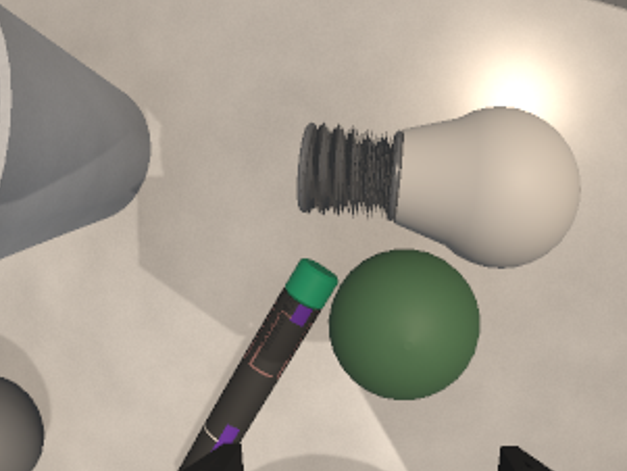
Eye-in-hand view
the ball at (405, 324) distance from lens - 0.13 m
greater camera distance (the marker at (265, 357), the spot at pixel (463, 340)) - the marker at (265, 357)
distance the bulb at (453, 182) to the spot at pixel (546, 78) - 0.07 m
